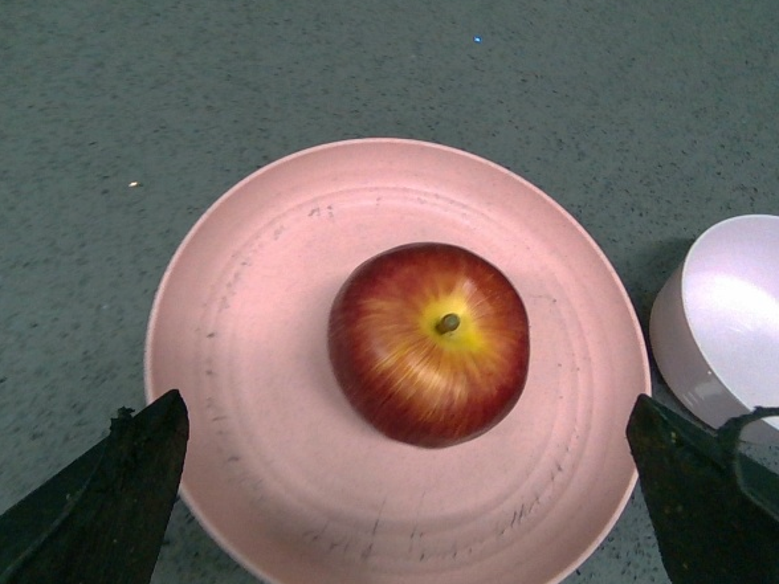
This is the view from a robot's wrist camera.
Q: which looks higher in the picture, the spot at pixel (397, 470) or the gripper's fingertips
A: The gripper's fingertips.
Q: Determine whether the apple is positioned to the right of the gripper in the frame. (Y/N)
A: Y.
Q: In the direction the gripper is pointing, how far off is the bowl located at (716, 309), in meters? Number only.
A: 0.175
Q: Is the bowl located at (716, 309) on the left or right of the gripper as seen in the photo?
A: right
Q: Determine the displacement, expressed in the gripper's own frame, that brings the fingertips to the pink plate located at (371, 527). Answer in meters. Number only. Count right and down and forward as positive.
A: [-0.003, 0.120, 0.068]
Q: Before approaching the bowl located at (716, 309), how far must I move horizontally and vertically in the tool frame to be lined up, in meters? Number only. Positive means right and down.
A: [0.191, 0.075]
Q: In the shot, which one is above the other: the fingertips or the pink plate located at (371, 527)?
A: The fingertips.
